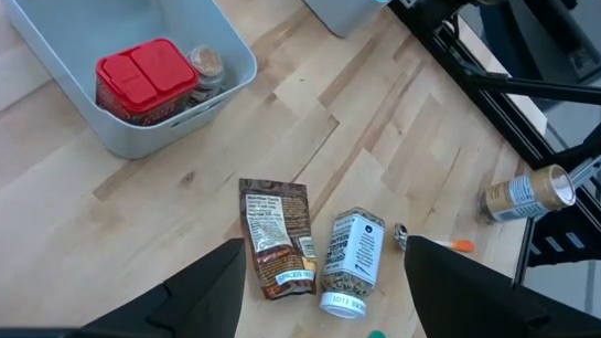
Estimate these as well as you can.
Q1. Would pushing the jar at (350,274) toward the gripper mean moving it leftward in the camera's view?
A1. yes

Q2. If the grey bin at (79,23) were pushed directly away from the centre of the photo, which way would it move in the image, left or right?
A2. left

